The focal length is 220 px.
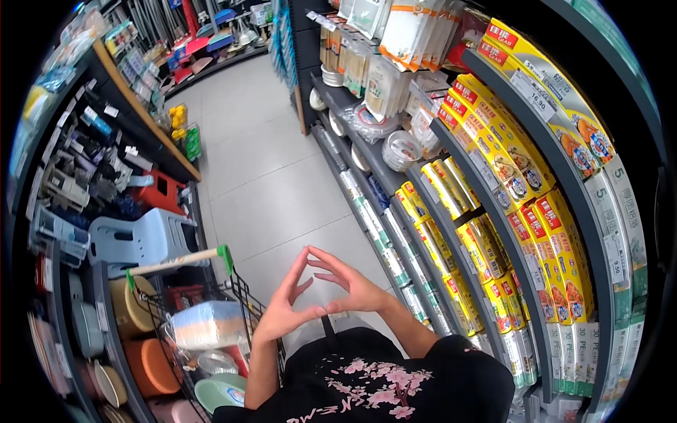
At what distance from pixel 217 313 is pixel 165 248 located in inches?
24.78

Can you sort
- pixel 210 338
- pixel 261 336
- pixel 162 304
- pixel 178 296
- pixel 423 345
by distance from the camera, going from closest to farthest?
pixel 261 336, pixel 423 345, pixel 210 338, pixel 162 304, pixel 178 296

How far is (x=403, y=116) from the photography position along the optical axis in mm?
1041

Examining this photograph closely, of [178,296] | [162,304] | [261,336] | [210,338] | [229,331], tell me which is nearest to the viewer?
[261,336]

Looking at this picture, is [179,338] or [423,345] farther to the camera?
[179,338]

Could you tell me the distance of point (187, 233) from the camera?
46.11 inches

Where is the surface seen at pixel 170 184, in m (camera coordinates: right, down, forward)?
(-1.266, -0.229, 1.216)

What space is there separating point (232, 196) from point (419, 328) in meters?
1.766

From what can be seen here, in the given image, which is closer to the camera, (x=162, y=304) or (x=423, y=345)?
(x=423, y=345)

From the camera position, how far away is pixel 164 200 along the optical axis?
1.071 metres

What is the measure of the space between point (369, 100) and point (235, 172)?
1.409 meters

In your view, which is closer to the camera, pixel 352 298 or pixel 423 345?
pixel 352 298

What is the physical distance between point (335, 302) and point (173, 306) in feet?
3.414

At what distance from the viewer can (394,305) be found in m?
0.363

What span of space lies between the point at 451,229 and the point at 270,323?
58.6cm

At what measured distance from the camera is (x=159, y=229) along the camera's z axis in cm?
84.5

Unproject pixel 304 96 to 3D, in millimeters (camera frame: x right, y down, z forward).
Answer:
(-285, -870, 1413)

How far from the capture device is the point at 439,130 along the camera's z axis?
489mm

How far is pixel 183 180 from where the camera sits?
1.418 meters

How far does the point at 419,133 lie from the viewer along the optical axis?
732mm

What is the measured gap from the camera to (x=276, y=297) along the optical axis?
32.2 cm

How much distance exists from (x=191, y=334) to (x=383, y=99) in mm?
1151

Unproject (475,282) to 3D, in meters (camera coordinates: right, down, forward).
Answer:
(0.432, 0.218, 0.592)
